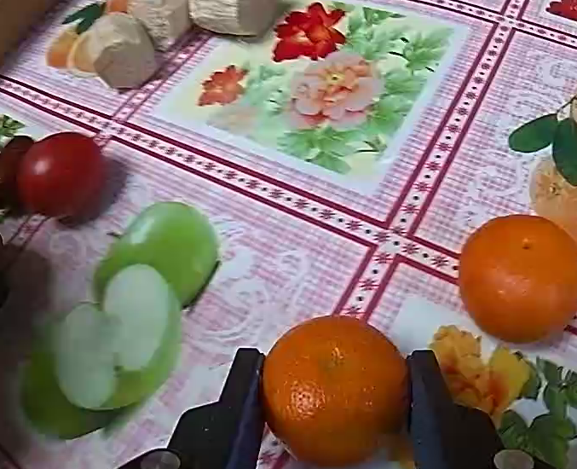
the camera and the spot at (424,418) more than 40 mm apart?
Yes
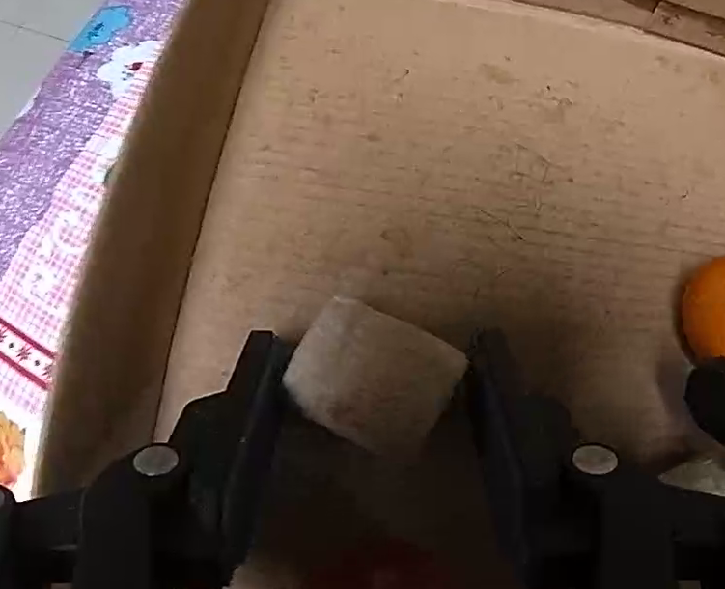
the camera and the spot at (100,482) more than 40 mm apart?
Yes
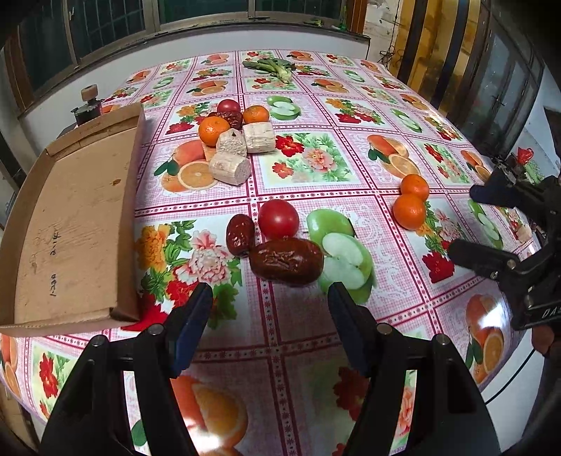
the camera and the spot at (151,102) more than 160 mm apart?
Yes
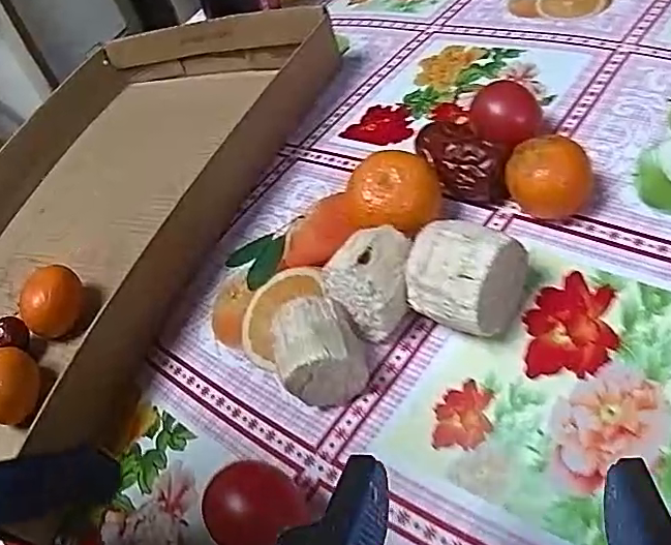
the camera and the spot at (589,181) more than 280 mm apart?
No
